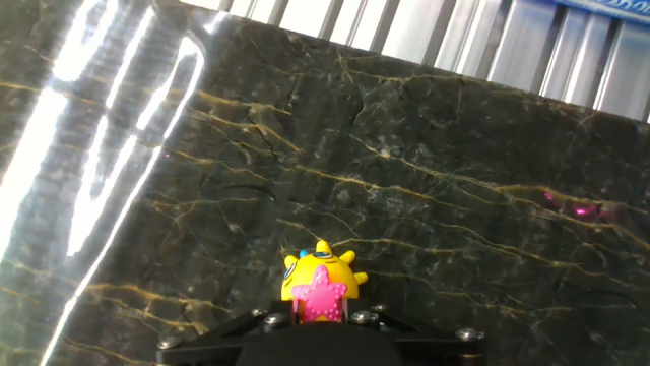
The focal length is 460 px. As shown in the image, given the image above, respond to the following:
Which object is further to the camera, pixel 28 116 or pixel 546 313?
pixel 28 116

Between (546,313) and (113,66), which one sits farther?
(113,66)

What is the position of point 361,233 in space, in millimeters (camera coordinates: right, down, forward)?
(22, 36, 304)

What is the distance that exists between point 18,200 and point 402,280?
0.871ft

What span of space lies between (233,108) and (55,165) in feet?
0.419

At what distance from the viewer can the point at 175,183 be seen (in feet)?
1.022

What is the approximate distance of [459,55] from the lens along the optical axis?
31.8 cm

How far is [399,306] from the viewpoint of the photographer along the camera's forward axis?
0.297m

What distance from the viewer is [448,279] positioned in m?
0.297

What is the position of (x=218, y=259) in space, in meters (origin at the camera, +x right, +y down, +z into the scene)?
(-0.073, 0.054, 0.305)

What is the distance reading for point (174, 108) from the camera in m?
0.318

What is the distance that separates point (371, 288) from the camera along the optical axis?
0.981ft

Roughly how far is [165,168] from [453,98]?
0.202 meters

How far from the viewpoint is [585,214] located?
298 mm

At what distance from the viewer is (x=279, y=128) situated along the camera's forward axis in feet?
1.031

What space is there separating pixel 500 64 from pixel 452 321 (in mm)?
175

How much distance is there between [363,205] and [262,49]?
13.0 centimetres

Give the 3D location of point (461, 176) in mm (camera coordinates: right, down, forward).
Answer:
(89, -2, 305)

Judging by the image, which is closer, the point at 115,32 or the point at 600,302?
the point at 600,302

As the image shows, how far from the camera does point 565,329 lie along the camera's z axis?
29.0 cm

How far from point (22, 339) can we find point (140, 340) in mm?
80
